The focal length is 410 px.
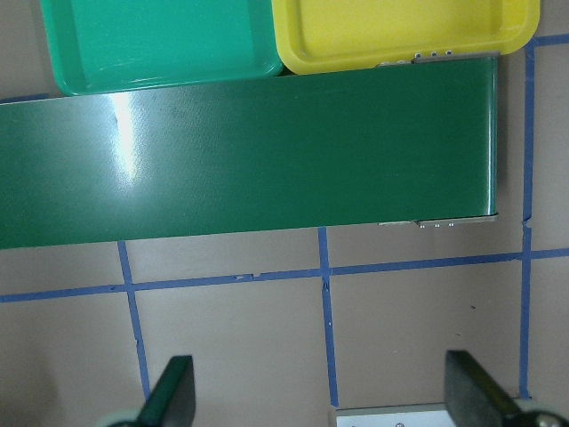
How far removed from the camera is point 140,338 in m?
0.537

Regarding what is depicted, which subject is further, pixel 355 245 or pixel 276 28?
pixel 355 245

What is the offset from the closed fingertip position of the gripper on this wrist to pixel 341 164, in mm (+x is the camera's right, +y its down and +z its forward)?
(43, -106, 247)

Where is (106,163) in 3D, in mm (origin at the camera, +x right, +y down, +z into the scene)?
(-181, -51, 416)

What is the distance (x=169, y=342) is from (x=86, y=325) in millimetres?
110

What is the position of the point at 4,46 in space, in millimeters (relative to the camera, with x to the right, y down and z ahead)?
(-321, -191, 468)

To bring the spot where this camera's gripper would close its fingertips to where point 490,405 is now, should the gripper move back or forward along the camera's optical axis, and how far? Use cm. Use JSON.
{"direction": "back", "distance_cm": 4.7}

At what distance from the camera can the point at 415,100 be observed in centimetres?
39.3

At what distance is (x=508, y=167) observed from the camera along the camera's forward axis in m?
0.471

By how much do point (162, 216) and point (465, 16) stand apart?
0.383 m

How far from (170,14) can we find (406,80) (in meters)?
0.265

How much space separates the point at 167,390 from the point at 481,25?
47.4 cm

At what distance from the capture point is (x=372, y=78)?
0.391 meters

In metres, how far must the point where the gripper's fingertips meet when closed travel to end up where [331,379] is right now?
0.411

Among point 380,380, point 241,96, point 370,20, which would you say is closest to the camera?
point 241,96

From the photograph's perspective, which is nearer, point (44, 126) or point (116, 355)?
point (44, 126)

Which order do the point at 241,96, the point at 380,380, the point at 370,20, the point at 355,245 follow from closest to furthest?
1. the point at 241,96
2. the point at 370,20
3. the point at 355,245
4. the point at 380,380

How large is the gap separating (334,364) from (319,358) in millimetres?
21

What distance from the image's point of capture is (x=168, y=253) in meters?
0.511

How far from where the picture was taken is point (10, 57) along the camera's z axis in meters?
0.470

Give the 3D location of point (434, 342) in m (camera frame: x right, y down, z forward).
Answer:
(0.186, 0.162, 0.520)

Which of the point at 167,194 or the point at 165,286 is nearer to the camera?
the point at 167,194

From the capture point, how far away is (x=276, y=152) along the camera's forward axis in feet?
1.339

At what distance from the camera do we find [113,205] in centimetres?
42.4

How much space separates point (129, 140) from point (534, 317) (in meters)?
0.513

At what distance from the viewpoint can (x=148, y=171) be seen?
416 mm

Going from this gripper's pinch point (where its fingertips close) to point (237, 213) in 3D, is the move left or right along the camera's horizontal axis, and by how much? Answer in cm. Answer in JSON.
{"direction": "left", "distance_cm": 6.1}
